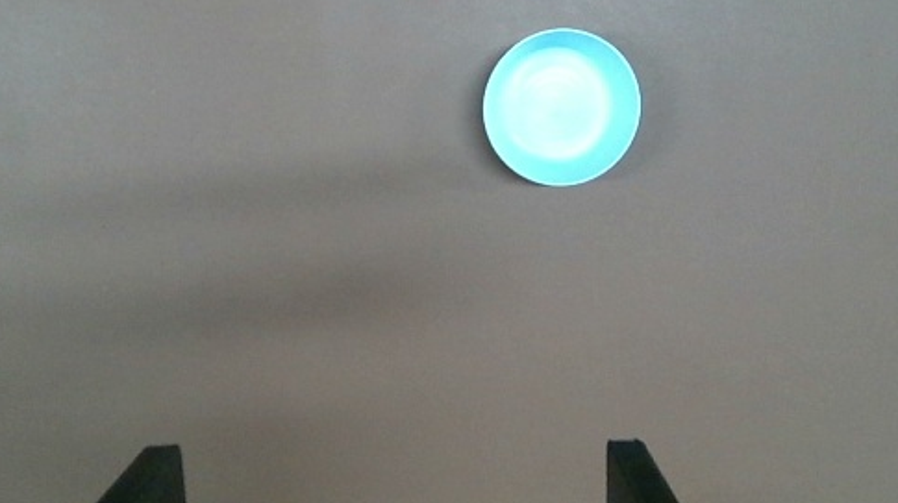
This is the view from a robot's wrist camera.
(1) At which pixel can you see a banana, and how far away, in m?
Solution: This image doesn't seem to have a banana in it.
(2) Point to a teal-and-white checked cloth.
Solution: This image doesn't seem to have a teal-and-white checked cloth in it.
(3) Locate the blue bowl with one point.
Solution: <563, 108>
